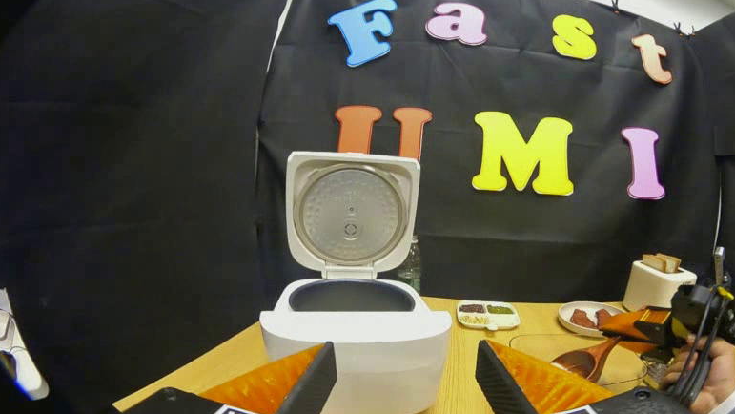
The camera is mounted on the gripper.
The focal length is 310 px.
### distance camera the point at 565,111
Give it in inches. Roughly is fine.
About 32 in.

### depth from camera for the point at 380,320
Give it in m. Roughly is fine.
About 0.31 m.

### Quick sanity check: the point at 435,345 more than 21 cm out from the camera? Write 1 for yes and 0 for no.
1

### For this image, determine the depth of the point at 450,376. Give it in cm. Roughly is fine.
About 41 cm.

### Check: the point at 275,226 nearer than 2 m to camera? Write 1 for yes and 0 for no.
1

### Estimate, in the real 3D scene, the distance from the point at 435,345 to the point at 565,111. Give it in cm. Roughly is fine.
About 94 cm.

